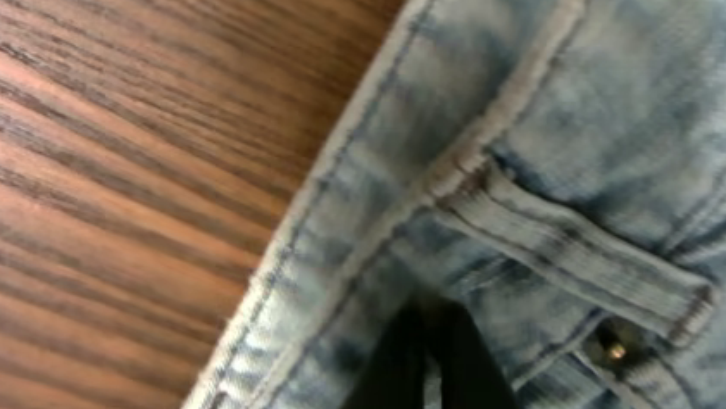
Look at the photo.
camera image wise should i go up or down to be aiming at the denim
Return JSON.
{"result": "up"}
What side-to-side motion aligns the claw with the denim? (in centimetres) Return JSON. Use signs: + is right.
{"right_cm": 3.9}
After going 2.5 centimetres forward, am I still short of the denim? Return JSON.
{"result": false}
